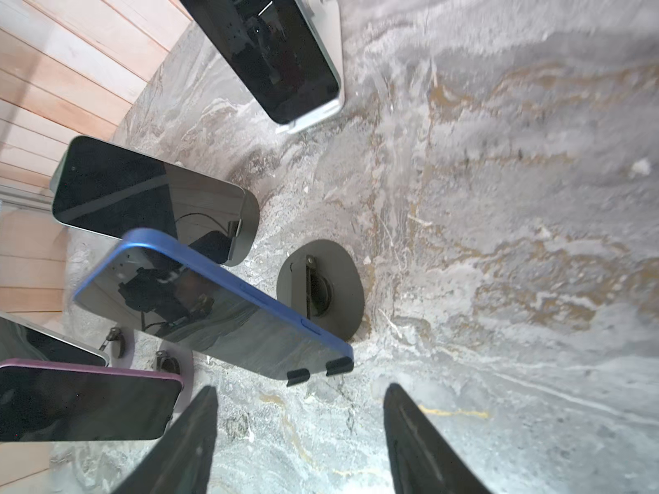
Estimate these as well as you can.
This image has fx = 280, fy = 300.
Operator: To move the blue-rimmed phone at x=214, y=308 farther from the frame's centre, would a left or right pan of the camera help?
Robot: Right.
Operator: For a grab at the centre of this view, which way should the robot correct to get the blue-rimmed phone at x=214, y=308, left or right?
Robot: Left.
